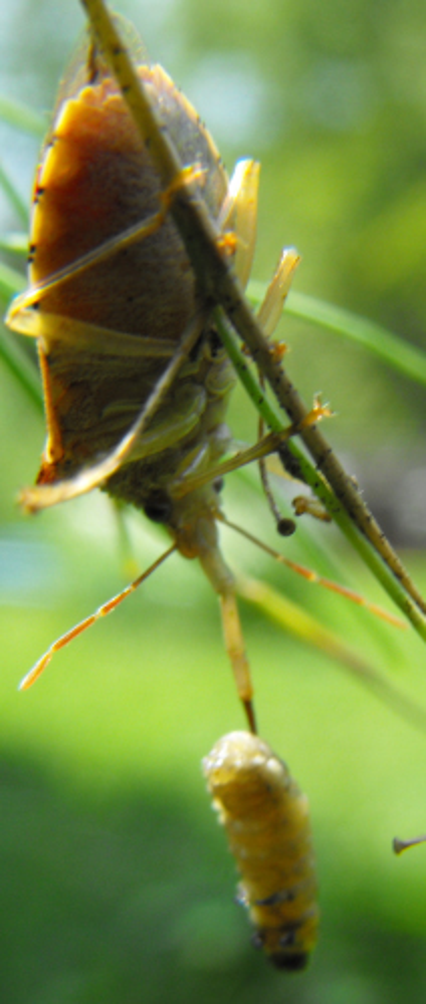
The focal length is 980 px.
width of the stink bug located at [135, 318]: 0.7cm.
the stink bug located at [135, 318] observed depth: 2.4cm.
